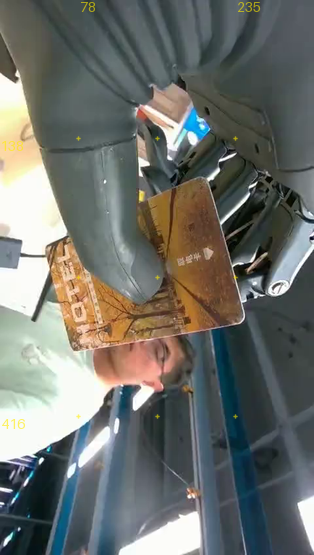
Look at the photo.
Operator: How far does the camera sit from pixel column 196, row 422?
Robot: 2238 millimeters.
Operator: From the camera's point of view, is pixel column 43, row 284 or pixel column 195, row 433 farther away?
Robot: Pixel column 195, row 433.
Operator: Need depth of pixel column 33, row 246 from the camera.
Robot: 460 millimeters.
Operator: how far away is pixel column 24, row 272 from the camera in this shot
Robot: 482 millimeters.
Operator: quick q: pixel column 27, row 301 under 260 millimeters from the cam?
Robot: Nope.
